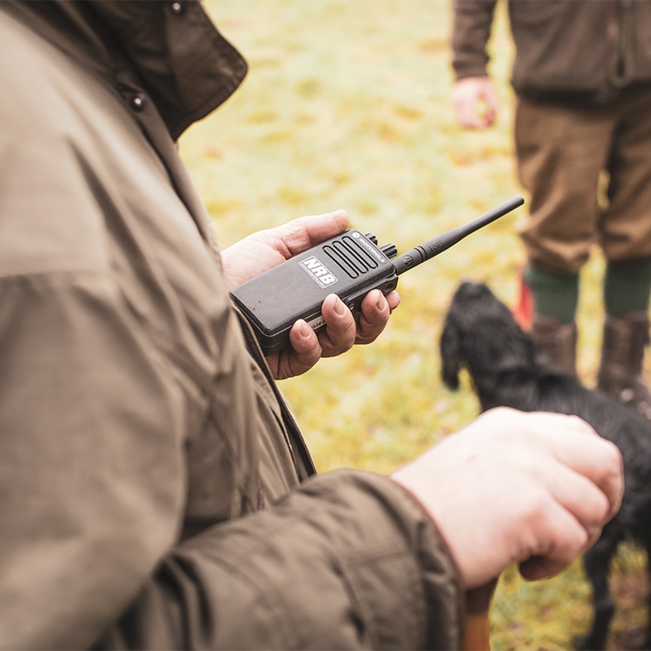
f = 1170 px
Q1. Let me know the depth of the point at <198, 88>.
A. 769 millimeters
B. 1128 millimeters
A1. A

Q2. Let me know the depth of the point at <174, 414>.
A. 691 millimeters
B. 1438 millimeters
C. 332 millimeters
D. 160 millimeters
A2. A

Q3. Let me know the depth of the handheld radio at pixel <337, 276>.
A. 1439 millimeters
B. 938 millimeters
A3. B

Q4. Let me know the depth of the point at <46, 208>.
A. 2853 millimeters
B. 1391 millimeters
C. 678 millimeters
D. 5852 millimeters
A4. C

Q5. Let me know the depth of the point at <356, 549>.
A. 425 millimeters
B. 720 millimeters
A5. B

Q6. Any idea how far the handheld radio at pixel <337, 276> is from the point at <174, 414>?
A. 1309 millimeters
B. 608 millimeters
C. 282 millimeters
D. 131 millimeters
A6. C

